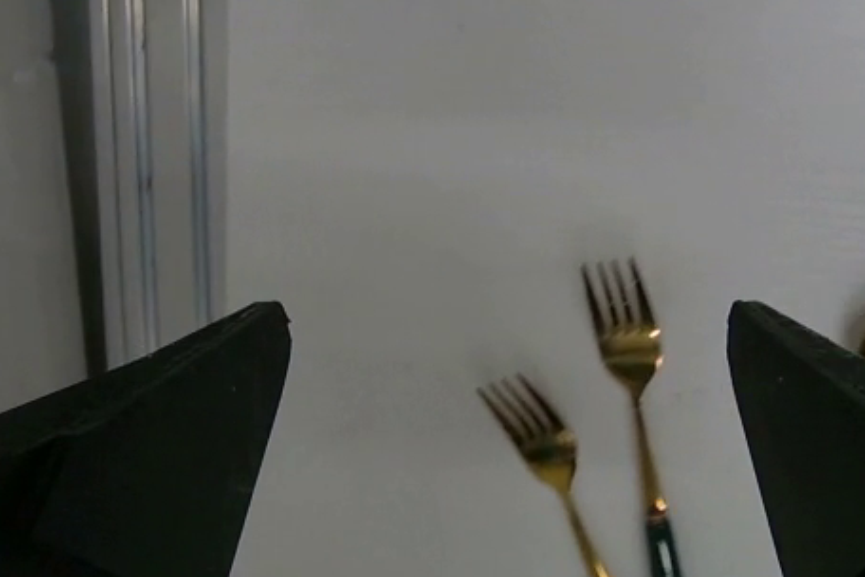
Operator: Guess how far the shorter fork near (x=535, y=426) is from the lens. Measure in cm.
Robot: It's about 30.1 cm away.
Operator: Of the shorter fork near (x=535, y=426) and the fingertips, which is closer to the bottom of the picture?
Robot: The shorter fork near (x=535, y=426) is nearer the bottom of the picture than the fingertips.
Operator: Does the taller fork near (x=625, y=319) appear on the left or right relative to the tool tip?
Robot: Right, I think.
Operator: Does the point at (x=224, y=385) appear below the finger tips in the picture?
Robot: Yes.
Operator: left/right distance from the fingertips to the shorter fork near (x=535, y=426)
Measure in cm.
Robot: From here, 0.8 cm to the right.
